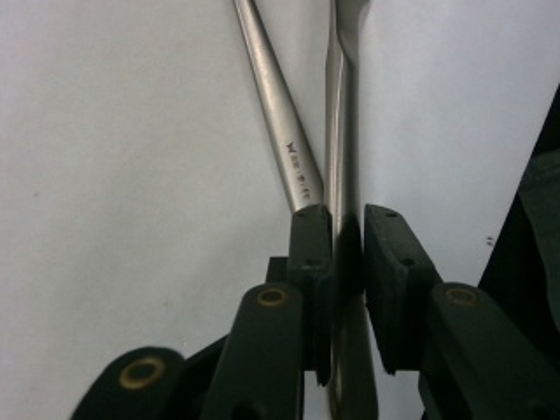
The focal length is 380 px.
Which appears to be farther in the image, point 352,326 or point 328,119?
point 328,119

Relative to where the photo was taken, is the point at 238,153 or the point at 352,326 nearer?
the point at 352,326

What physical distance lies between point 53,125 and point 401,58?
0.400ft

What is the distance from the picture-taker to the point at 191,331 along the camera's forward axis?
12.5cm

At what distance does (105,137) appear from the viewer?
5.27 inches

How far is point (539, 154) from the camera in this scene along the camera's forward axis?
0.17m

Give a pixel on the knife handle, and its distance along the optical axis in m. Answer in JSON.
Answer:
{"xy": [342, 132], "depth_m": 0.115}

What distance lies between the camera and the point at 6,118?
13.7 cm

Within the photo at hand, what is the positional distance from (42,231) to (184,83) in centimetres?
6.8

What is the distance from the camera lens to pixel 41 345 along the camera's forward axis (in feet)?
0.42

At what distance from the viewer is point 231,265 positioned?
0.13 metres

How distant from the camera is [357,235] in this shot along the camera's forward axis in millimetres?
101

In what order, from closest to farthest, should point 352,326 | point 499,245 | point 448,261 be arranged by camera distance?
point 352,326, point 448,261, point 499,245

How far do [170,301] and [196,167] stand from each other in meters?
0.04

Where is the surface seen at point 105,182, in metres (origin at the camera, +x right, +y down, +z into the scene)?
(-0.058, -0.009, 0.132)

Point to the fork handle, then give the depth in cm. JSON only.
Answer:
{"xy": [280, 112], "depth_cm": 12.9}

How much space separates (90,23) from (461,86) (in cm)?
13.2

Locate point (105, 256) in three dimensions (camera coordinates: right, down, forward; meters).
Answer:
(-0.057, 0.015, 0.129)

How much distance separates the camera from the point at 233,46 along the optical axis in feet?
0.44
